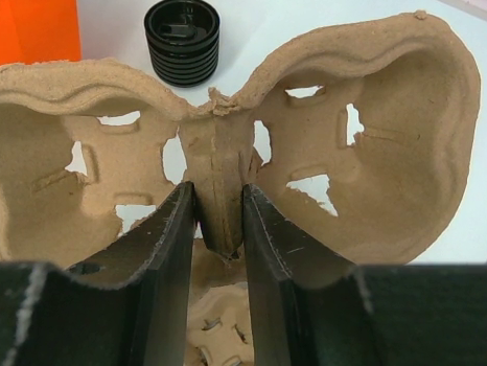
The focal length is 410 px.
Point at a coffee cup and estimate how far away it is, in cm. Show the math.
Position in the image: (181, 41)
Edges: (147, 42), (218, 42)
Size in pixels = 218 - 147 = 71 px
Physical size ~ 8.4 cm
Depth = focal length * physical size / size in pixels = 410 * 8.4 / 71 = 48.5 cm
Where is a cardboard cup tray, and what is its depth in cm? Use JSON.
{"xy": [385, 132], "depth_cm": 17.8}
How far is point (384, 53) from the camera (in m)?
0.139
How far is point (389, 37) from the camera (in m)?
0.136
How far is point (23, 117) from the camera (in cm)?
16.6
